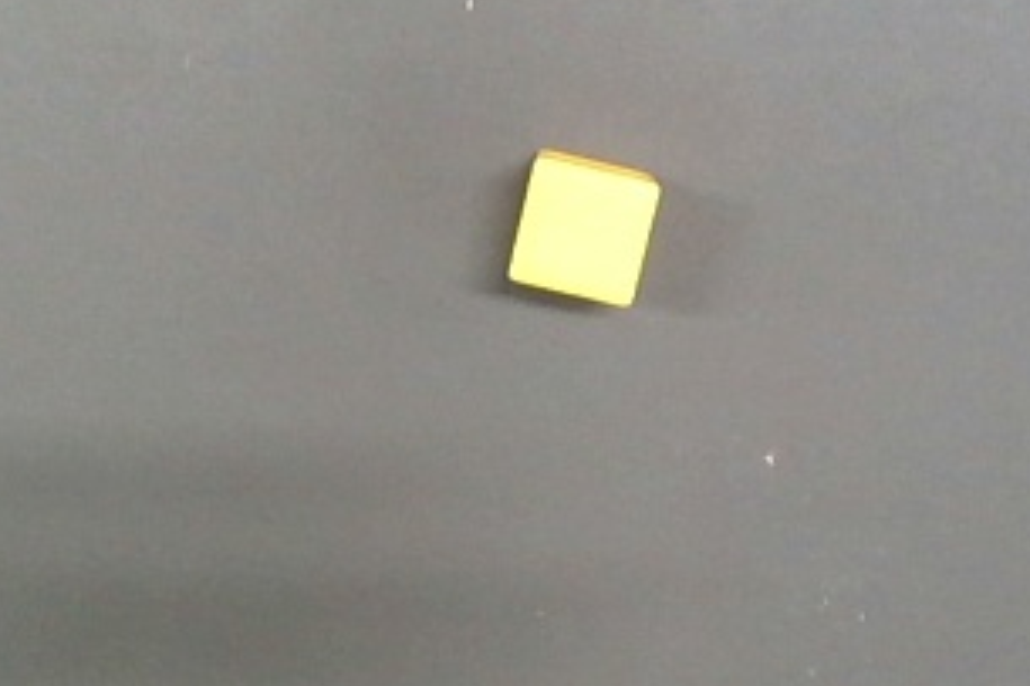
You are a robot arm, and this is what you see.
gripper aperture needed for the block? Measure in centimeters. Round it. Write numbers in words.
five centimetres
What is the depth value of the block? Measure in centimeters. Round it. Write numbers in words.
fifty-two centimetres
